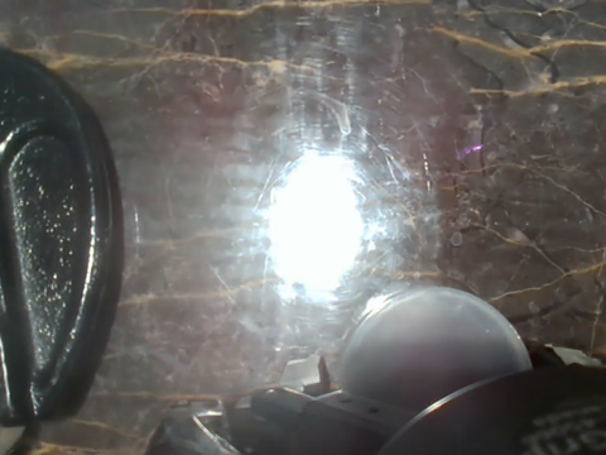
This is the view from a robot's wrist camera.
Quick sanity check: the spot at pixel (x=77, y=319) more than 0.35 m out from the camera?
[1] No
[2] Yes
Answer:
1
